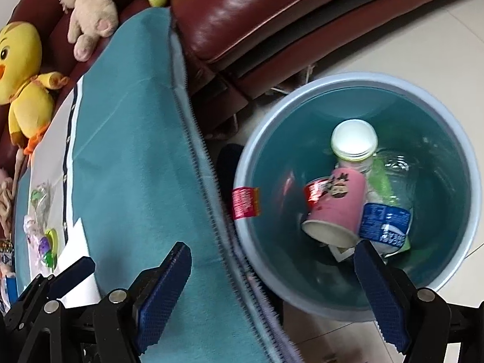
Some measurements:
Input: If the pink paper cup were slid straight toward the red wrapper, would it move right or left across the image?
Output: left
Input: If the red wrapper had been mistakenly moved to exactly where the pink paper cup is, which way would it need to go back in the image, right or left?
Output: left
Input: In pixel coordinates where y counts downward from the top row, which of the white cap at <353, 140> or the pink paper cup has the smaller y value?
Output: the white cap
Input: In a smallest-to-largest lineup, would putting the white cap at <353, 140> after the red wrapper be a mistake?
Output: no
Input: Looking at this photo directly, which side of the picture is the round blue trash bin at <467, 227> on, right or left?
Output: right
